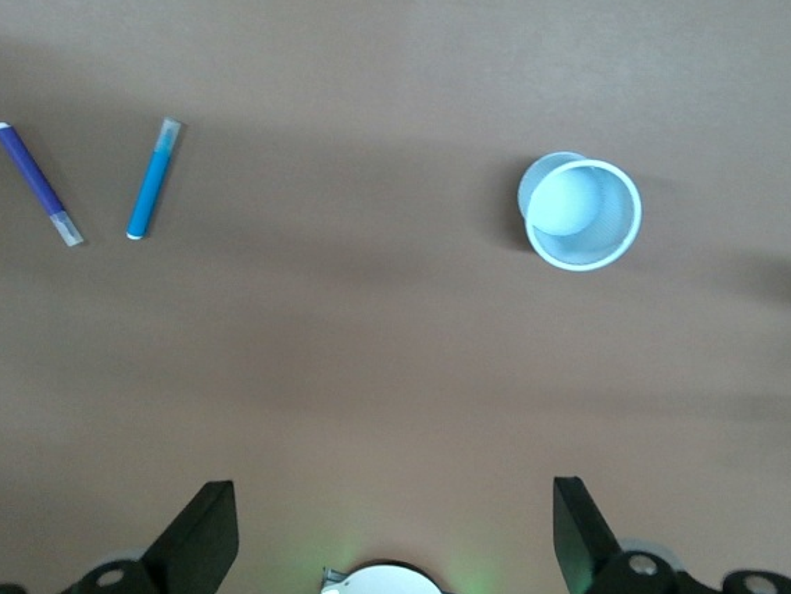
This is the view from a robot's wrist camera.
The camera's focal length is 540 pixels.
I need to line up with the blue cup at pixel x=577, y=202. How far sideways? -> Right by 15.3 centimeters.
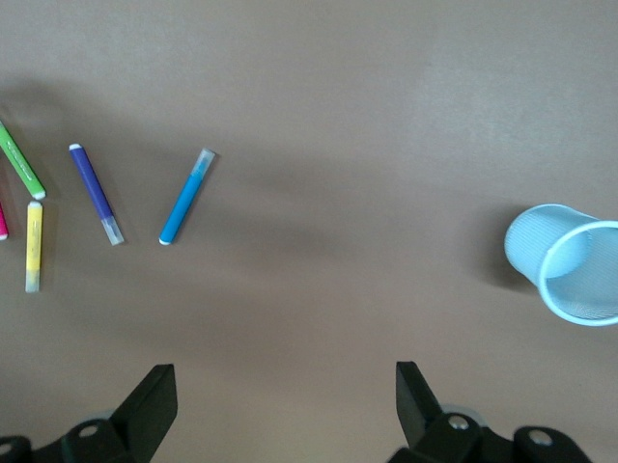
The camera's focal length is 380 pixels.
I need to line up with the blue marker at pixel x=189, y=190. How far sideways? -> Left by 13.0 centimeters.
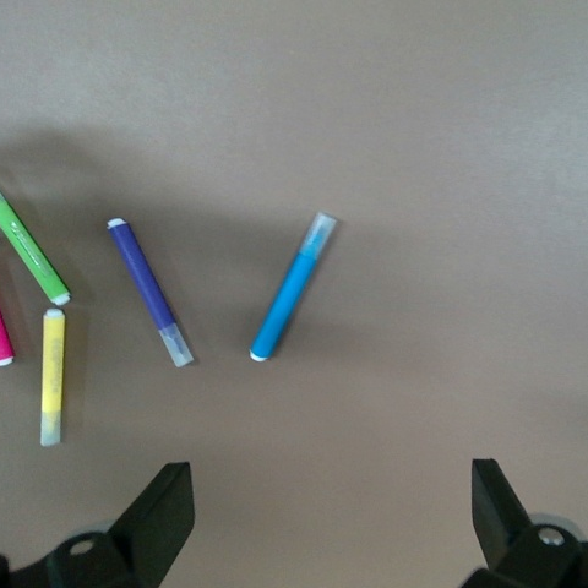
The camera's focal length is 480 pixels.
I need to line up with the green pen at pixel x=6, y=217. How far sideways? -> Left by 28.9 centimeters.
